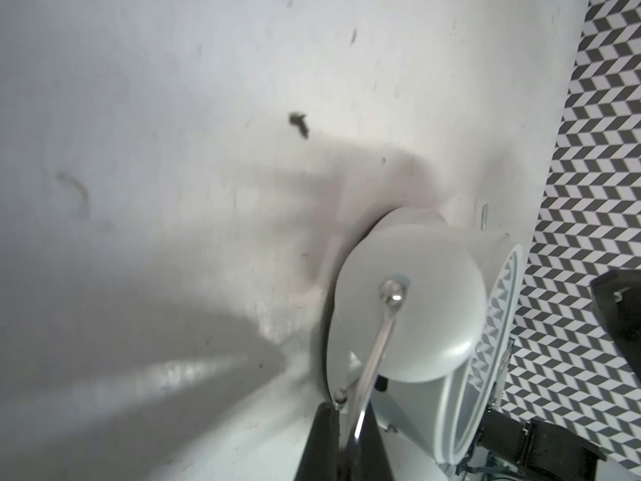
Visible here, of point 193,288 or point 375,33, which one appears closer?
point 193,288

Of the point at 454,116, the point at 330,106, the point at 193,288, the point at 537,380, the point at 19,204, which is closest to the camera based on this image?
the point at 19,204

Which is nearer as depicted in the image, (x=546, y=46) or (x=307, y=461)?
(x=307, y=461)

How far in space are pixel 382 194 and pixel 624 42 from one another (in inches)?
30.16

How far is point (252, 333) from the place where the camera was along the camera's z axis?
91 mm

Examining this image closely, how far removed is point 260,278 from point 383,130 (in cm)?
8.4

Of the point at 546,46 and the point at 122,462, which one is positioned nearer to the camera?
the point at 122,462

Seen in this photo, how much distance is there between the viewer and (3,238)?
4.7 centimetres

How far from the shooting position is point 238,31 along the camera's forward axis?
0.232 ft

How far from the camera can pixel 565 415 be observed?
61.8 cm

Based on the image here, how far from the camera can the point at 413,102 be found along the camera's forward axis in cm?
14.0

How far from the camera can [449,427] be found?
0.107 metres

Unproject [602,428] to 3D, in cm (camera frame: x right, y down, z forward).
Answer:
(62.5, 39.0, 57.4)

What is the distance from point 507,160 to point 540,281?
47.4 centimetres

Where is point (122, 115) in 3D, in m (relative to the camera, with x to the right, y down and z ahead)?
(-0.041, -0.024, 0.056)

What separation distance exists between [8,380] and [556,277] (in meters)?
0.828

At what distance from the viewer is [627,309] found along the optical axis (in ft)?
0.620

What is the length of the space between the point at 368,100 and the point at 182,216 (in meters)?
0.086

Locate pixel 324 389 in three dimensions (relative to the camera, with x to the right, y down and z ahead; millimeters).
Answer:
(2, 70, 130)

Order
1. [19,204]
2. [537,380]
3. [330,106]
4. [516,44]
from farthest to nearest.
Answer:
[537,380], [516,44], [330,106], [19,204]

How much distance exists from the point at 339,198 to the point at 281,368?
0.069m

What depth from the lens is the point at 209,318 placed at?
7.8cm

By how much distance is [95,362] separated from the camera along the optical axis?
0.059 meters
